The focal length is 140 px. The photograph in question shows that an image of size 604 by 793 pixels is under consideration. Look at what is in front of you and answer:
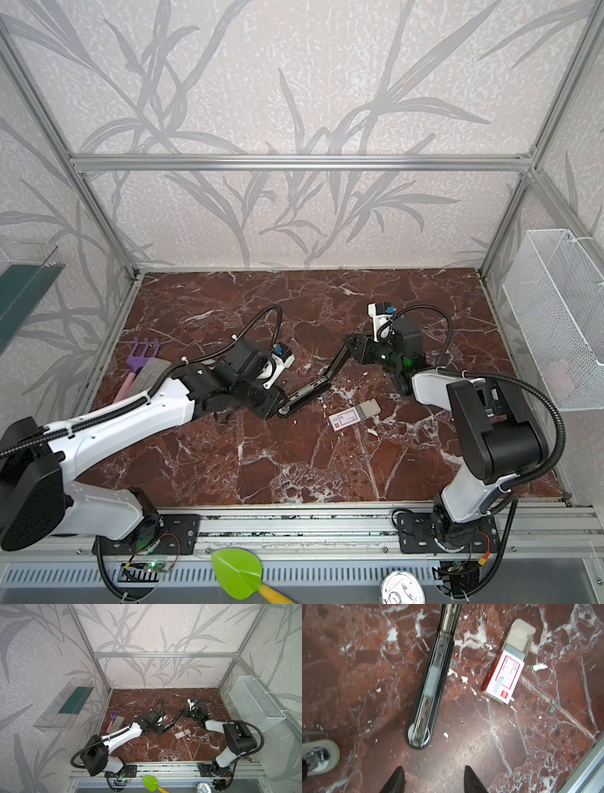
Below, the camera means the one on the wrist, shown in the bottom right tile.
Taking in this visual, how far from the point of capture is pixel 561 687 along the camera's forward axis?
0.26 meters

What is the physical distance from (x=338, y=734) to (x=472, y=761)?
0.621 feet

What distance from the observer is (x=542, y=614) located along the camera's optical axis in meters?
0.27

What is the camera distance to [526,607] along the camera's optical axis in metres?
0.26

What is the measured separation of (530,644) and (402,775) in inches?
10.05

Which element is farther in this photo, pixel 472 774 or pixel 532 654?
pixel 532 654

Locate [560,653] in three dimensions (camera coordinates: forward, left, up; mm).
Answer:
(269, -183, 73)

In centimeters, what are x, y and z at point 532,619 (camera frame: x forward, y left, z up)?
(25.8, -13.3, 12.7)

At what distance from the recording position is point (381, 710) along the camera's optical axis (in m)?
0.18

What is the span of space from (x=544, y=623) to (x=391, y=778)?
31.5cm

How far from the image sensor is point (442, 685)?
177 mm

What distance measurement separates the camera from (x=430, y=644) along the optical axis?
0.21 meters

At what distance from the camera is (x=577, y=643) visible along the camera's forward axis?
279 millimetres

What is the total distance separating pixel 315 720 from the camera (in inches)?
6.30

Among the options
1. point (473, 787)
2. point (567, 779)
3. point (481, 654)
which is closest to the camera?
point (473, 787)

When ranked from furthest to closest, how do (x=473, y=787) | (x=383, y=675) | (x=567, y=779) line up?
(x=567, y=779)
(x=383, y=675)
(x=473, y=787)

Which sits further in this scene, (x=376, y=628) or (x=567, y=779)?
(x=567, y=779)

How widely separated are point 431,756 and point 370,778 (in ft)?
0.28

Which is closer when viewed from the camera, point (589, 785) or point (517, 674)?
point (517, 674)

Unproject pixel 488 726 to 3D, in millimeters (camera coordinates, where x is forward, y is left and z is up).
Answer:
(224, -53, -39)

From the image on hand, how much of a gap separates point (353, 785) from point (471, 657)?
23.7 cm

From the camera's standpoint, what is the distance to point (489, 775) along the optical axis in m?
0.22

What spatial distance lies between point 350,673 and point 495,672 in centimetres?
20.9
